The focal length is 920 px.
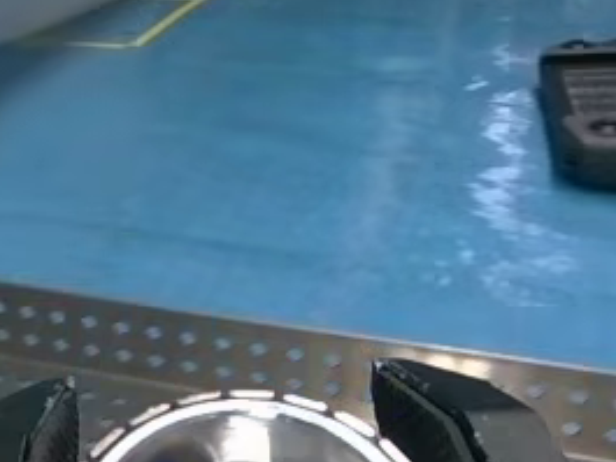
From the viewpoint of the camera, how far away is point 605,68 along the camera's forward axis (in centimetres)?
62.9

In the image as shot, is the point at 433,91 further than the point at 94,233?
Yes

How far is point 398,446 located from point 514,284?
367 millimetres

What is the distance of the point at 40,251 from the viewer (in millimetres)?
473

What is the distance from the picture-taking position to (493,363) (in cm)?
34.4

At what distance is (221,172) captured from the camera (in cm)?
56.3

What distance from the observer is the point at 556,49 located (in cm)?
66.4

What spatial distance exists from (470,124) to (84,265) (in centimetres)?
29.5

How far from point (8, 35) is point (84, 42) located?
9.8cm

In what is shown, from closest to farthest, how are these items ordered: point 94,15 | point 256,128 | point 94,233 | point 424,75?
point 94,233 < point 256,128 < point 424,75 < point 94,15

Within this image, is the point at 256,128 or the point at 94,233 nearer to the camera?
the point at 94,233

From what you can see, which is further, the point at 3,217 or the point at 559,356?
the point at 3,217

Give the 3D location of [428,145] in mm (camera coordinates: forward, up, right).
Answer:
(603, 53, 74)

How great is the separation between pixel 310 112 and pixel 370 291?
9.58 inches

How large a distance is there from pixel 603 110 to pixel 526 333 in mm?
207

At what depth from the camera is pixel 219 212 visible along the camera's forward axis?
51.4 cm

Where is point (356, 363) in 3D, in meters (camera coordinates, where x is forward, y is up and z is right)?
(0.352, -0.051, 0.018)

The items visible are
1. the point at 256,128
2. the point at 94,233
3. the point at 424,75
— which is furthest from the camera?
the point at 424,75

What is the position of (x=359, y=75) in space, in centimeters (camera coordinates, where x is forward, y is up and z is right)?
(72.5, 11.8, 3.7)

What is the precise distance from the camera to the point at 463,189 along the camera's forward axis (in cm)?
54.5

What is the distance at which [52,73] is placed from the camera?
751 millimetres

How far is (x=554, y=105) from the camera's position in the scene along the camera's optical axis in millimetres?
600

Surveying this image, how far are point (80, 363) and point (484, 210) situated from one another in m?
0.247
